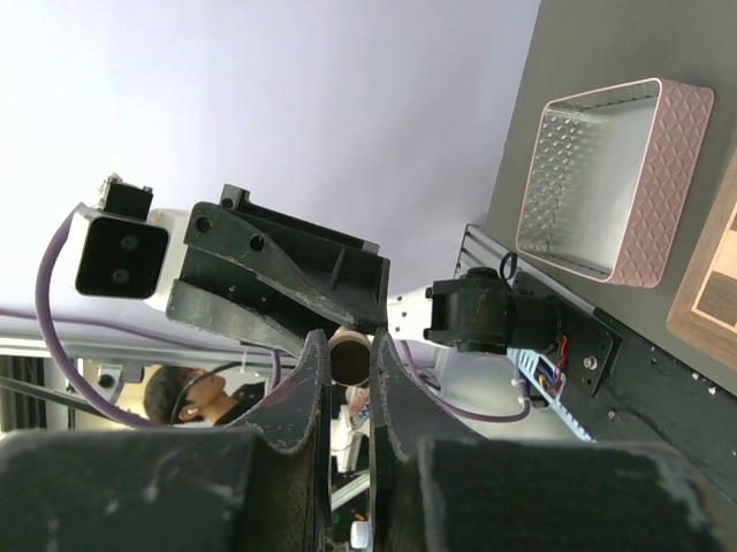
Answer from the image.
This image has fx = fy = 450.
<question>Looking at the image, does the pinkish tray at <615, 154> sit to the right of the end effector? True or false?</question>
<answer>true</answer>
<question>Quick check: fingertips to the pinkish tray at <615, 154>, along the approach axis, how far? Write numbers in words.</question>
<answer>thirty-one centimetres</answer>
